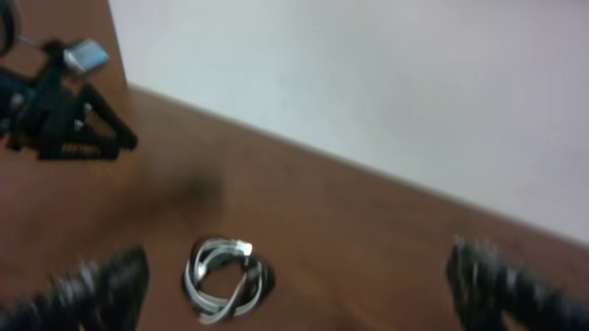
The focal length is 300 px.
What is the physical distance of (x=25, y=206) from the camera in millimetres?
493

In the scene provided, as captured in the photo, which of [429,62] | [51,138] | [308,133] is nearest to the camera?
[51,138]

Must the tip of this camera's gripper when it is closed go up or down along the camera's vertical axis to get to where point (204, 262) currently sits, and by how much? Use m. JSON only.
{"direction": "down", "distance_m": 0.098}

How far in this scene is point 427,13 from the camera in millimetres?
483

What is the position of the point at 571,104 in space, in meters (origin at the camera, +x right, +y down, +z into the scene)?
(0.415, -0.089, 0.440)

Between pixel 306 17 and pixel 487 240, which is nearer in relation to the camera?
pixel 487 240

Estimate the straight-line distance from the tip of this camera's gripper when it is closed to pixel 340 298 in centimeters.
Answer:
32.9

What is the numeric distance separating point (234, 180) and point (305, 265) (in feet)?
0.756

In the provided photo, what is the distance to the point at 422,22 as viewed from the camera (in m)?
0.492

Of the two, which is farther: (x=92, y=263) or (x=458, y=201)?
(x=458, y=201)

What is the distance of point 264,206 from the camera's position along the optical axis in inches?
20.62

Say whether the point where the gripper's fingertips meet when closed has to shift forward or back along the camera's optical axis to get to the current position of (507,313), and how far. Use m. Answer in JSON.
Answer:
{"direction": "back", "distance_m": 0.025}

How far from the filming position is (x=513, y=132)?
491 mm

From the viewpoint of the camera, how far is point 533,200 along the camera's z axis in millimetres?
518

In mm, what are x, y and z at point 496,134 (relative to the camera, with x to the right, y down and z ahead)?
(349, -50, 505)

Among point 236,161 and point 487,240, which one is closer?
point 487,240

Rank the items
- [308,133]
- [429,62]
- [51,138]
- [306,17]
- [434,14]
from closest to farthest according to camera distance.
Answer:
[51,138] < [434,14] < [429,62] < [306,17] < [308,133]

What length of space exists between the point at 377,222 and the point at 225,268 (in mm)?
258

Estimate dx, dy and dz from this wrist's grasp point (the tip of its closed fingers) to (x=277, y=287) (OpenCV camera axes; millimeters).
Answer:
(-19, 129, 301)

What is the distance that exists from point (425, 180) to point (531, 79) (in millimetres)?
244

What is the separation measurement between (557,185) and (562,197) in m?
0.023

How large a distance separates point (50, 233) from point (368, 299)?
478 mm

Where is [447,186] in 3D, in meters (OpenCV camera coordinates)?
(0.308, 0.044, 0.587)

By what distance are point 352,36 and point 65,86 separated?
0.460 meters

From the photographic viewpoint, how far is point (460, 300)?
0.289ft

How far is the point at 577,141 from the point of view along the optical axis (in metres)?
0.454

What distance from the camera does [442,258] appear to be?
0.447m
